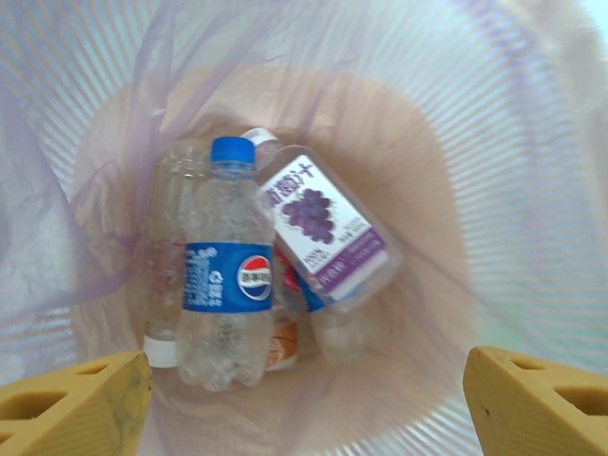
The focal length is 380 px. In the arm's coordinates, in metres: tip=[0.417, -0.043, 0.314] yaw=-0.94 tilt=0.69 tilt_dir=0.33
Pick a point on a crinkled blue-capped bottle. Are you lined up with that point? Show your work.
Crinkled blue-capped bottle: at (228, 285)
Going straight down, the gripper lands at: (254, 333)
Offset right in the image ≈ -0.017 m
Offset up in the image ≈ 0.028 m
Image right, in the arm's axes = (cos(yaw), sin(yaw)) = (cos(-0.94), sin(-0.94)) = (0.590, -0.808)
Image up, in the arm's axes = (-sin(yaw), cos(yaw)) = (0.808, 0.590)
Move = offset right × image right + offset up × image up = -0.017 × (0.590, -0.808) + 0.028 × (0.808, 0.590) = (0.013, 0.030) m
New position = tip + move = (0.417, -0.043) + (0.013, 0.030) = (0.430, -0.013) m
Distance to move = √(0.013² + 0.030²) = 0.033 m
Lined up (within 0.02 m)? 0.033 ≥ 0.02, so no
